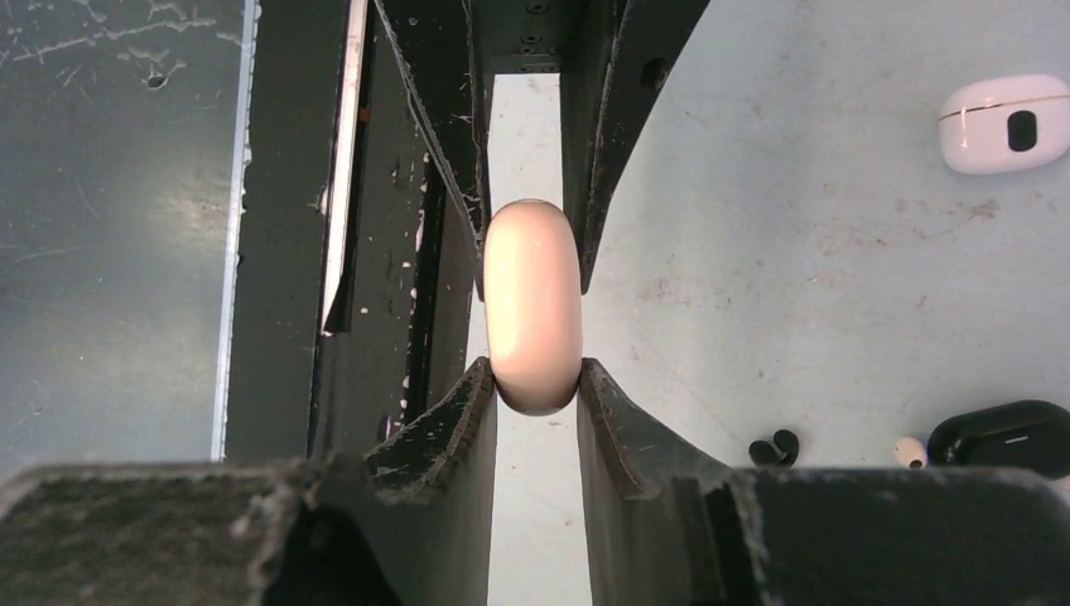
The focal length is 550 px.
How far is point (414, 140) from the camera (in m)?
0.322
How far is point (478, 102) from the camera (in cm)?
13.7
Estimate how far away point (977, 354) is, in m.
0.280
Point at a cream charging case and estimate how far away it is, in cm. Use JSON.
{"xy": [1005, 116], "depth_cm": 25.3}
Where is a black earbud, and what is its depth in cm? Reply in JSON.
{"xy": [777, 455], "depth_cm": 29.2}
